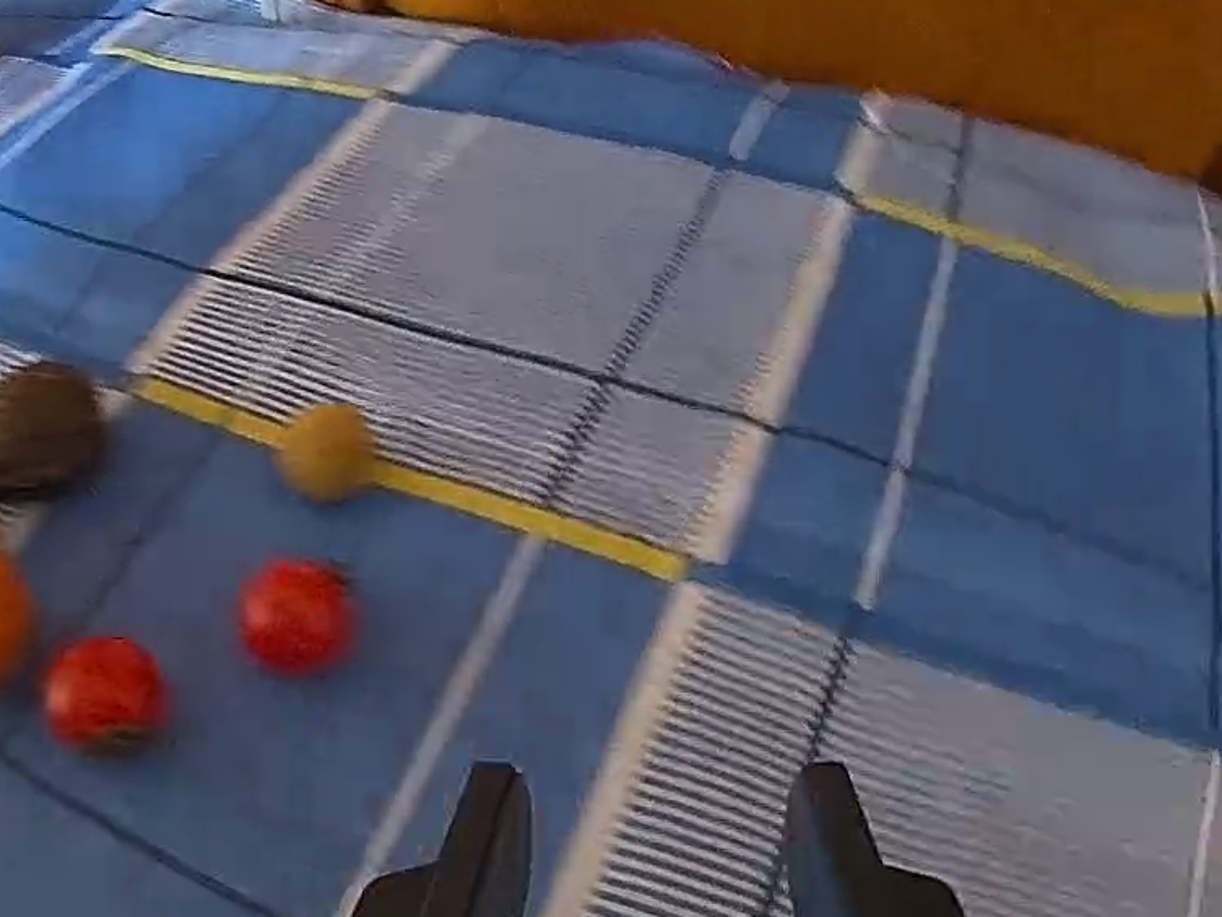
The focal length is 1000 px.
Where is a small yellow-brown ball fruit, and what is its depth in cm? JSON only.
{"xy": [330, 456], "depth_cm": 22.9}
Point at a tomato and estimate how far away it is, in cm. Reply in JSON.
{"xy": [293, 618], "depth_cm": 20.0}
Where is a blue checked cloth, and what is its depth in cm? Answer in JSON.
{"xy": [1214, 604], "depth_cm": 23.0}
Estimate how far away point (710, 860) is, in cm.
19.1
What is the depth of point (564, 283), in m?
0.28
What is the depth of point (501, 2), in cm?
39.3
